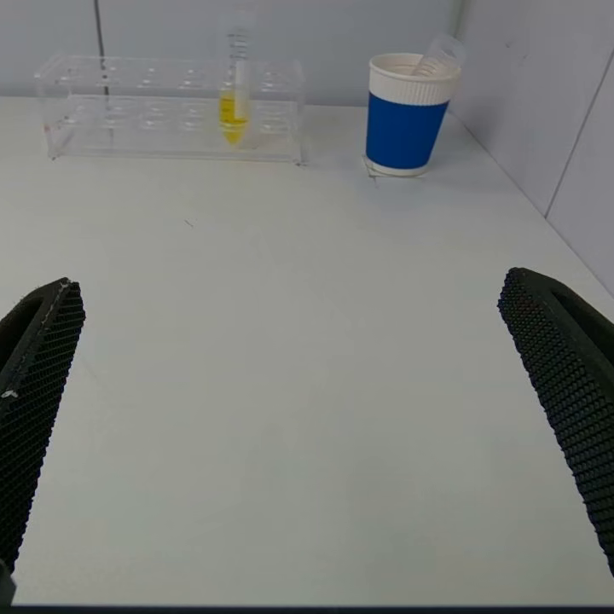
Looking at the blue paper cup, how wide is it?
approx. 6.3 cm
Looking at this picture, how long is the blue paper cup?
approx. 11.1 cm
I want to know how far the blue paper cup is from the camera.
approx. 45.6 cm
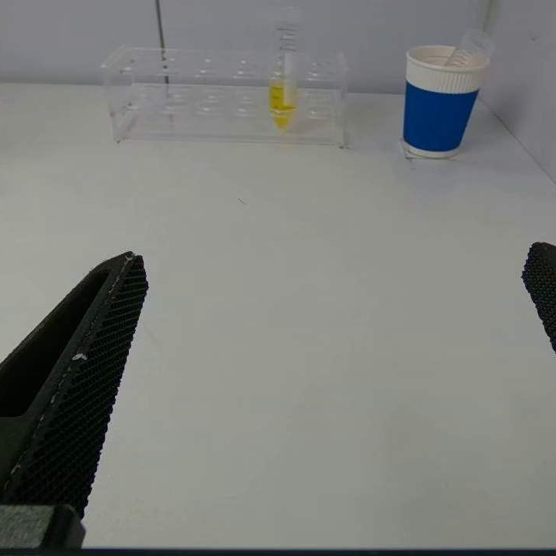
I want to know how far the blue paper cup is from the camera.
approx. 45.3 cm
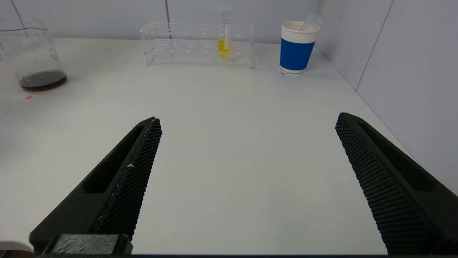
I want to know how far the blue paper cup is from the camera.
approx. 45.3 cm
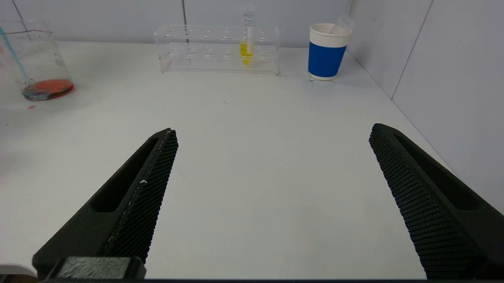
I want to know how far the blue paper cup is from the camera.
approx. 45.3 cm
